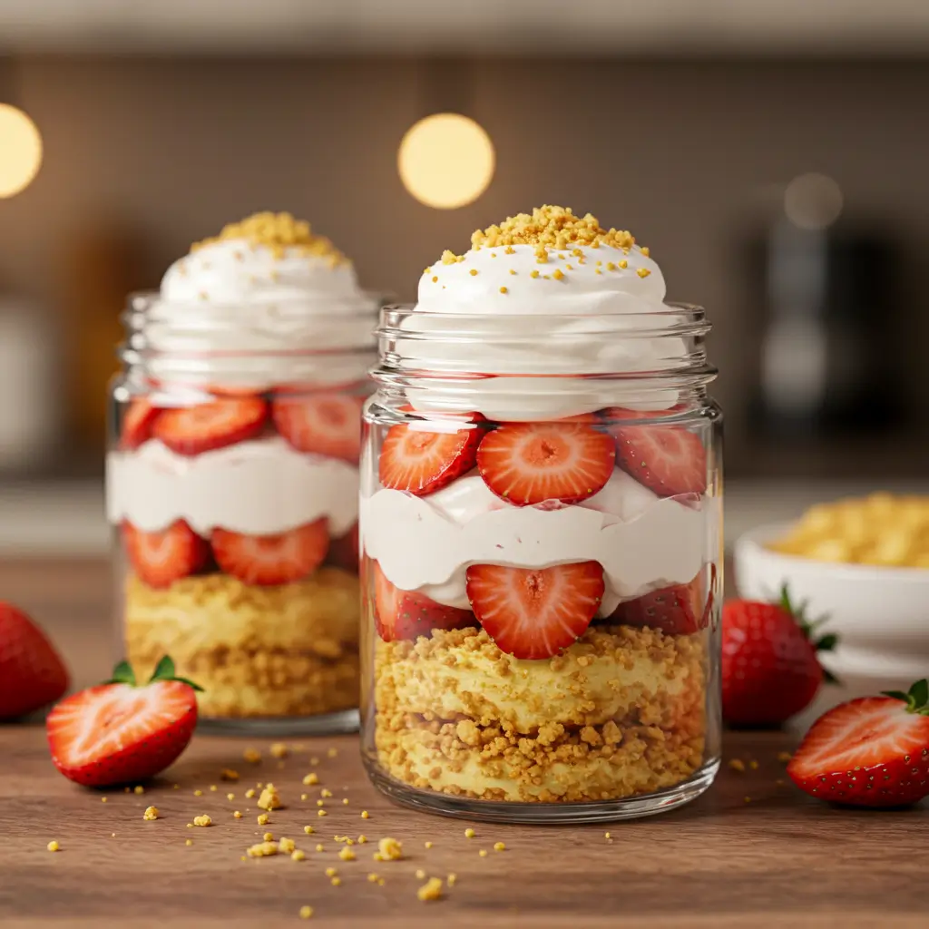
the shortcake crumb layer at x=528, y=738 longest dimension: 7.1 cm
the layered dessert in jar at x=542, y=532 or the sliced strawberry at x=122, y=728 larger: The layered dessert in jar
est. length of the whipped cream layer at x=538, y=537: 7.6 cm
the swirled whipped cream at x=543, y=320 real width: 6.3 cm
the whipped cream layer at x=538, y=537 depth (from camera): 47.1 cm
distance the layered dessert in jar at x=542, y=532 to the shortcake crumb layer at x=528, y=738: 4.6 cm
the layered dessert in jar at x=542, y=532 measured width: 7.8 cm
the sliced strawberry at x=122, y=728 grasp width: 2.4 cm
